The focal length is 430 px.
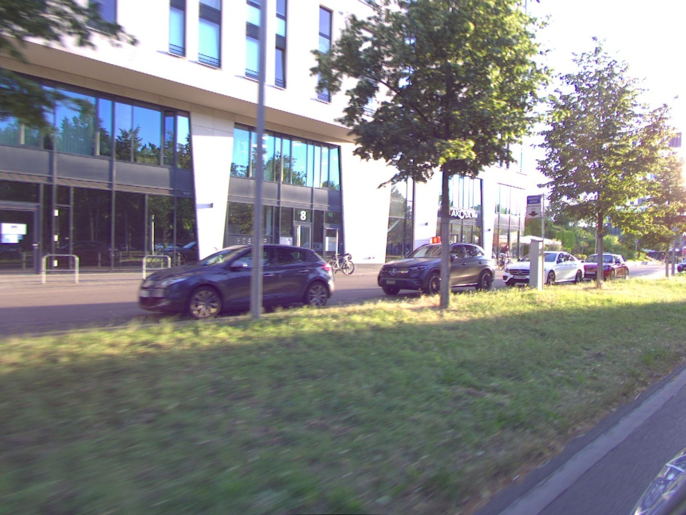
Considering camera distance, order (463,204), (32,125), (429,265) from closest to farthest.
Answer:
(32,125) < (429,265) < (463,204)

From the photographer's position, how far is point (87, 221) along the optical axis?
1633cm

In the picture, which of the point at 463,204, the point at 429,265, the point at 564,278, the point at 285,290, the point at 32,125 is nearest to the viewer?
the point at 32,125

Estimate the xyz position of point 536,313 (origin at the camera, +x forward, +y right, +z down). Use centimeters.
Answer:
(889, 401, 110)

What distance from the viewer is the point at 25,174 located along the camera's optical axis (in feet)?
49.3

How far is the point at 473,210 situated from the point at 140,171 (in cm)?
2505

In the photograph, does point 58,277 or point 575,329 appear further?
point 58,277

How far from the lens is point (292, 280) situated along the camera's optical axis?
9.10m

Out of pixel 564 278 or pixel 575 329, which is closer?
pixel 575 329

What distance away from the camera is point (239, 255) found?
850 centimetres

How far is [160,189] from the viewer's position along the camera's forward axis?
714 inches

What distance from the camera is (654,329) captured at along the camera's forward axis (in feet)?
24.9

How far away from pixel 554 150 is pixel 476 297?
342 inches

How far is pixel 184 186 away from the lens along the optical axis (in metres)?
18.8

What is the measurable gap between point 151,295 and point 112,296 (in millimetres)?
4070

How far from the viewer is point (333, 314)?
26.2 feet

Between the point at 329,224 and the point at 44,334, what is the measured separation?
19.1m

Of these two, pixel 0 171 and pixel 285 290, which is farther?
pixel 0 171

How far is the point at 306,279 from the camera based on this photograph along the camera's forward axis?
935 cm

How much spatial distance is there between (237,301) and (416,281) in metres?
5.73

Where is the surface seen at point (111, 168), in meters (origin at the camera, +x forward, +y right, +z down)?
(16.82, -9.23, -3.40)

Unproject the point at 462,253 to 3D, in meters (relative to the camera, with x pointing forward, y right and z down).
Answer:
(13.86, 3.87, -0.13)

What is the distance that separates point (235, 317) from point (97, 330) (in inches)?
88.1
